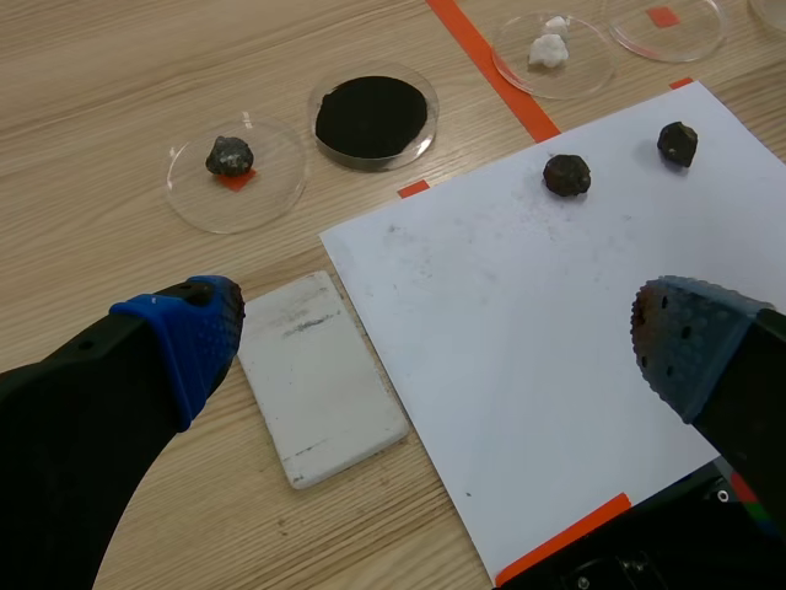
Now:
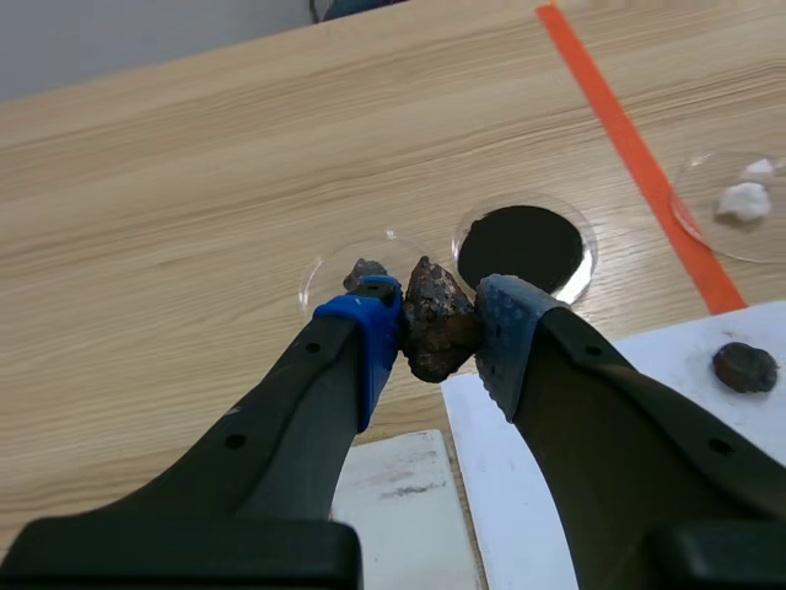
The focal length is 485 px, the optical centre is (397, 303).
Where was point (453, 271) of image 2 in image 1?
[313, 140]
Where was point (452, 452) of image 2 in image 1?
[341, 290]
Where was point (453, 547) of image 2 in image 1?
[357, 359]
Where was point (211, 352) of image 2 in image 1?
[76, 255]
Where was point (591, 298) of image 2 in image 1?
[439, 145]
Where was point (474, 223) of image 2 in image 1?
[325, 97]
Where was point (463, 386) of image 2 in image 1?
[340, 233]
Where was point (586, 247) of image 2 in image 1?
[429, 105]
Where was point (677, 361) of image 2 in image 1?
[516, 182]
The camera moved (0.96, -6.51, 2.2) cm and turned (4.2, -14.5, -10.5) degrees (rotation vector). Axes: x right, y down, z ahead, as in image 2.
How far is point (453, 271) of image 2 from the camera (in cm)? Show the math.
In image 1: (313, 140)
Lens distortion: small
Without the rotation = (313, 140) rotated by (-4.2, 14.5, 10.5) degrees = (464, 178)
Parallax in y = 178 − 271 = -93 px
Pixels from centre = 178 − 303 = -125 px
Depth = (focal length × move down − pixels from centre × move ahead) / parallax = (485 × (-6.51) − (-125) × 2.2) / (-93) = (-3157.35 − (-275)) / (-93) = -2882.35 / (-93) = 31.0 cm
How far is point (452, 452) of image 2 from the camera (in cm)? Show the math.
In image 1: (341, 290)
Lens distortion: small
Without the rotation = (341, 290) rotated by (-4.2, 14.5, 10.5) degrees = (464, 327)
Parallax in y = 327 − 452 = -125 px
Pixels from centre = 327 − 303 = 24 px
Depth = (focal length × move down − pixels from centre × move ahead) / parallax = (485 × (-6.51) − 24 × 2.2) / (-125) = (-3157.35 − 52.8) / (-125) = -3210.15 / (-125) = 25.7 cm
